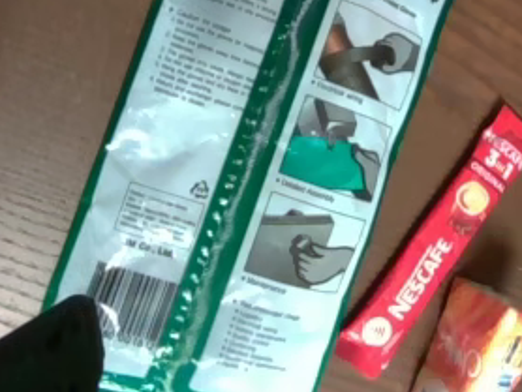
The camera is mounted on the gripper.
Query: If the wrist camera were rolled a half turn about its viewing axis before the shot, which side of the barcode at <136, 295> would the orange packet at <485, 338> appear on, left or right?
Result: left
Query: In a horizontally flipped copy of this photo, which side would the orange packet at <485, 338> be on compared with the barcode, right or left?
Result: left
